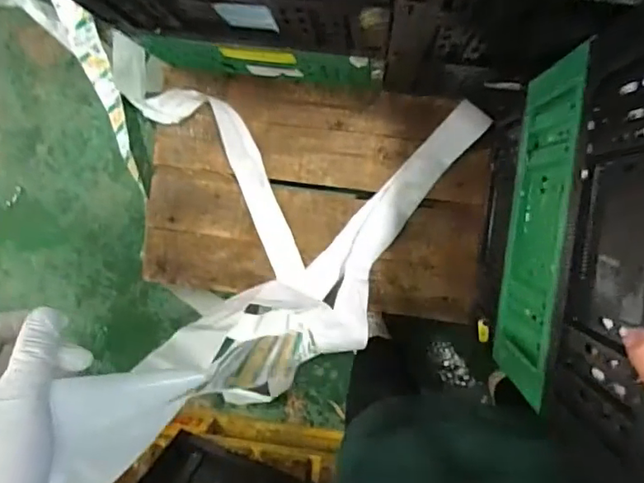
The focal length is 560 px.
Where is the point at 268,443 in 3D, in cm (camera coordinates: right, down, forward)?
(-10.7, 40.6, 111.9)

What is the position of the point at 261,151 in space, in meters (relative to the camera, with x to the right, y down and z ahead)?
(-0.111, -0.167, 1.033)

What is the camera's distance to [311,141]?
1.03m

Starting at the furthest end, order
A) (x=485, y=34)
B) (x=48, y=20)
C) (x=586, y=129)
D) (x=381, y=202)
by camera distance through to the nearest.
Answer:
(x=48, y=20), (x=381, y=202), (x=485, y=34), (x=586, y=129)

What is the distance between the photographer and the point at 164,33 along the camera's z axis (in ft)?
2.63

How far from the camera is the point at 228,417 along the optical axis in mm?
1207

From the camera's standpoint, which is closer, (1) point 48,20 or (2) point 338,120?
(2) point 338,120

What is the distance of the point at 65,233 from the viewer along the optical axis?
1207mm

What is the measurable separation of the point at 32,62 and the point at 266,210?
63.3 centimetres

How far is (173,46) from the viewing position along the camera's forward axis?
2.960 feet

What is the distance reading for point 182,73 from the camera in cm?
100.5

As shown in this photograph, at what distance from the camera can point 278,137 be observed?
1.03 meters

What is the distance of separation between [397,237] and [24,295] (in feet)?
2.74

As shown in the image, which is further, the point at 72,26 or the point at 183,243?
the point at 72,26

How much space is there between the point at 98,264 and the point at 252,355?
2.574 ft

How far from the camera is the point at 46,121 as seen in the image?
3.965 feet

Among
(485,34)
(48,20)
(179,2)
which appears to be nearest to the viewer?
(179,2)

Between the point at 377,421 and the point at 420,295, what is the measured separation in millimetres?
433

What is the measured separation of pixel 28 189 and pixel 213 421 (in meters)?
0.66

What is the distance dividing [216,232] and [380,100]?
15.31 inches

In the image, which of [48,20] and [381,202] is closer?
[381,202]

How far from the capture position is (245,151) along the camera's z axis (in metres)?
1.00

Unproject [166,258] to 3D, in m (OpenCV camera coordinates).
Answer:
(-0.292, 0.032, 1.052)
